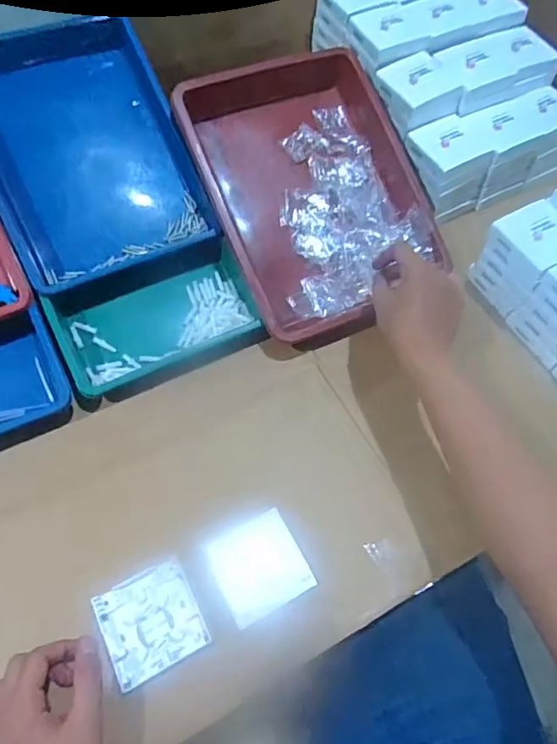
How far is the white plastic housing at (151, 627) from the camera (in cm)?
47.6
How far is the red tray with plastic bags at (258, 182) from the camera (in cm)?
67.3
